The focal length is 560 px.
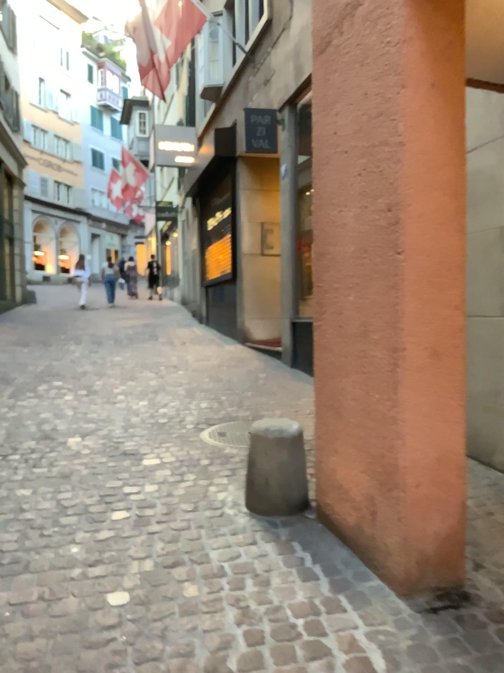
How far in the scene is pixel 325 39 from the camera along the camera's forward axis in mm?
2479

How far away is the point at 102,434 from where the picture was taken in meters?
4.14

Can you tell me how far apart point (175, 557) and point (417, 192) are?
1749 millimetres

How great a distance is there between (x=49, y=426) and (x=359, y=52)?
11.2 ft

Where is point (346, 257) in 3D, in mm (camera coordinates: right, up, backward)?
(404, 302, -2387)

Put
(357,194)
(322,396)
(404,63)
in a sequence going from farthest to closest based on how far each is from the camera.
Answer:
(322,396) > (357,194) > (404,63)

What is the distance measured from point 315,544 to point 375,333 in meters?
0.99

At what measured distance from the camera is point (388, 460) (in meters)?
2.11

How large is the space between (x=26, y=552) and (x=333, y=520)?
4.41 feet

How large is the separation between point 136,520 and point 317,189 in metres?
1.79

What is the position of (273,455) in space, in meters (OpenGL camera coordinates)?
(0.11, -0.61, -2.75)

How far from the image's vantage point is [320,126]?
2.51m

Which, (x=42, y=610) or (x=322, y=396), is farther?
(x=322, y=396)

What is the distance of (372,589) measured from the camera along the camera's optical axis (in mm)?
2102

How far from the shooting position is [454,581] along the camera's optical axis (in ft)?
6.93

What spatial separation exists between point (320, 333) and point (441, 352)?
23.9 inches

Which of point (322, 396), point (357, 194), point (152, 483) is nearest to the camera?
point (357, 194)

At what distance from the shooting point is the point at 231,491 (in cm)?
305

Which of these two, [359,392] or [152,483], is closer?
[359,392]

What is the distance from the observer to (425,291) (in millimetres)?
2057

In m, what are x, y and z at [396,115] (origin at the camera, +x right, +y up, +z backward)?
(0.52, 0.76, -2.01)

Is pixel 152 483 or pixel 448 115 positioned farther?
pixel 152 483

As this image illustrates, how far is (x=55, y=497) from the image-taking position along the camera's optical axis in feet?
9.92
